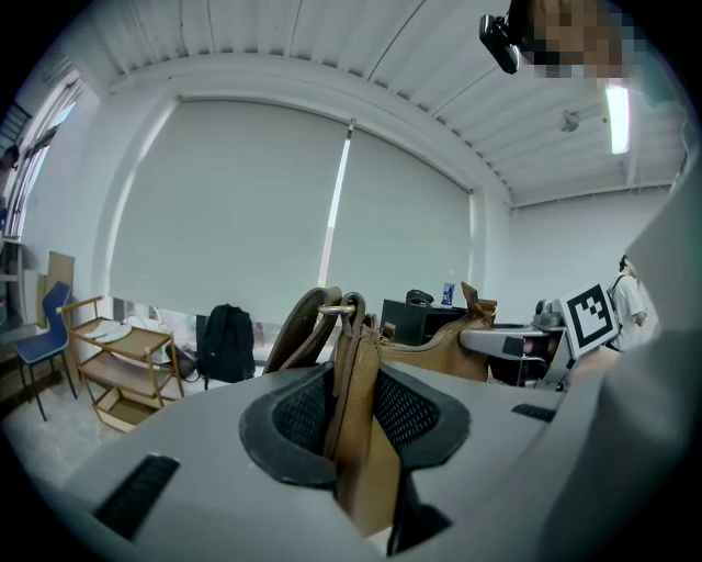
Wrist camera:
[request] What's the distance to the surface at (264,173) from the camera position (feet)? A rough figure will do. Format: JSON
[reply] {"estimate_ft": 3}
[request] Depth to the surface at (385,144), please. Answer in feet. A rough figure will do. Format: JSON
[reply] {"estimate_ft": 4}
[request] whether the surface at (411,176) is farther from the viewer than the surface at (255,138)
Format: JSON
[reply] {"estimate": true}
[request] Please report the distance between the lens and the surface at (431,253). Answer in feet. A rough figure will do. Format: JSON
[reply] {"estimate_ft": 5}
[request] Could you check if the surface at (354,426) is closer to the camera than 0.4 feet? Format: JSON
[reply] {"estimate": true}
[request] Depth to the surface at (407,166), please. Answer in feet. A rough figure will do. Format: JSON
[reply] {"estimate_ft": 5}
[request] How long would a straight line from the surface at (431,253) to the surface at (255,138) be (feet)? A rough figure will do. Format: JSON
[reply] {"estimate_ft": 6}
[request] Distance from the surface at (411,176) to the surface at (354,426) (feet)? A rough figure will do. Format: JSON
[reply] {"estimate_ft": 6}
